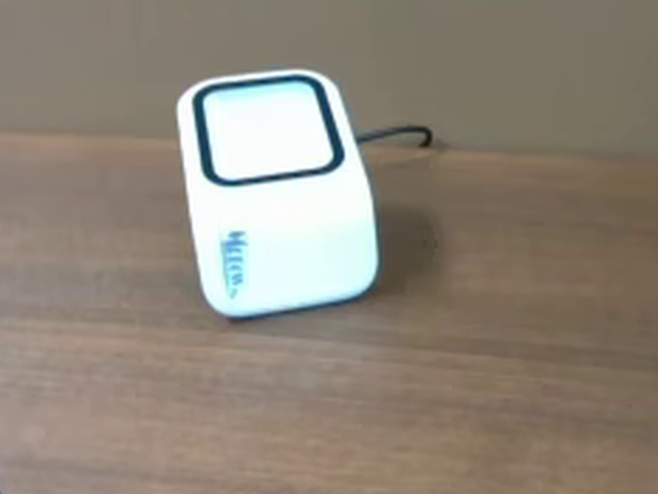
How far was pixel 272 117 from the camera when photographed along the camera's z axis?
19.47 inches

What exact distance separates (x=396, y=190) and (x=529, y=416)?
22.9cm

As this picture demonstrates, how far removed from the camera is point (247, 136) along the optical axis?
1.589 ft

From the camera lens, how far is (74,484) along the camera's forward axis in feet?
1.25

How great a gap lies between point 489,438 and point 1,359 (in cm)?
23.7

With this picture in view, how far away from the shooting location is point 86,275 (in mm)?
525

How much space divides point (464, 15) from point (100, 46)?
26.5cm

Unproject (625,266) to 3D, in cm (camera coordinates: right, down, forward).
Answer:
(16.1, 1.1, 48.2)

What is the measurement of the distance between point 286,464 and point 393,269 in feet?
0.50

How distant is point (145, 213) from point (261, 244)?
0.15 meters

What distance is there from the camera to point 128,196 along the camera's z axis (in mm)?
609

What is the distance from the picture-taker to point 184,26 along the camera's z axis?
2.117 feet

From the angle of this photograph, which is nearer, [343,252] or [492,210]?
[343,252]

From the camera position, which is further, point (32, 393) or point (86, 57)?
point (86, 57)

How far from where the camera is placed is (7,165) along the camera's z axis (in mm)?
665

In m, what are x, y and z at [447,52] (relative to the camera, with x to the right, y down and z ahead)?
(0.080, -0.131, 0.603)

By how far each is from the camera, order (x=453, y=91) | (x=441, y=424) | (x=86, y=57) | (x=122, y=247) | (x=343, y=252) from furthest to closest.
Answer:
(x=86, y=57), (x=453, y=91), (x=122, y=247), (x=343, y=252), (x=441, y=424)

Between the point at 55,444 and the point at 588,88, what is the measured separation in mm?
388

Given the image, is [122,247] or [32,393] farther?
[122,247]

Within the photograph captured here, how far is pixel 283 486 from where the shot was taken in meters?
0.37

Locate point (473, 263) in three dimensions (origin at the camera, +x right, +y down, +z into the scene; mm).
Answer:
(80, 9, 498)

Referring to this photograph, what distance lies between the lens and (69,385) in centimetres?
43.8

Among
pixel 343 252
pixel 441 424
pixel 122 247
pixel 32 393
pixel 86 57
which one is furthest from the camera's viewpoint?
pixel 86 57
